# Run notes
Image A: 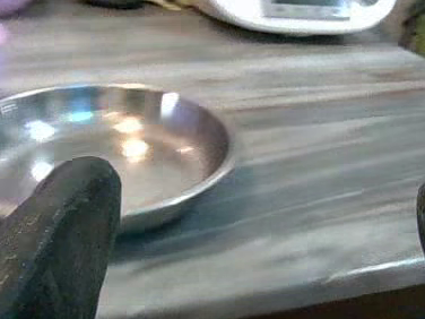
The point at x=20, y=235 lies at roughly 6.9 cm from the camera.
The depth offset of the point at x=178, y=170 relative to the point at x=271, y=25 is -27.1 cm.
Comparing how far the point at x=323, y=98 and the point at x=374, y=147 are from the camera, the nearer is the point at x=374, y=147.
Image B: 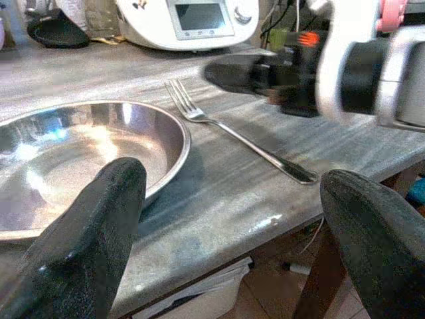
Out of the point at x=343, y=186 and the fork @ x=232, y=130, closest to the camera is the point at x=343, y=186.
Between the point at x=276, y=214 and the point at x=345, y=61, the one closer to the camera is the point at x=345, y=61.
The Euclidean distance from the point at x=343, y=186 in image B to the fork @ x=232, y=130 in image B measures 18.3 cm.
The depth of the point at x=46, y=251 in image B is 5.7 cm.
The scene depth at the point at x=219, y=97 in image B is 33.8 cm.
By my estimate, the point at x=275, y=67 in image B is 17.4 cm from the camera.
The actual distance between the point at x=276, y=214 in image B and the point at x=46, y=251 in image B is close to 14.4 cm.
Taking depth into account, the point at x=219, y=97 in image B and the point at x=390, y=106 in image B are 22.8 cm apart.
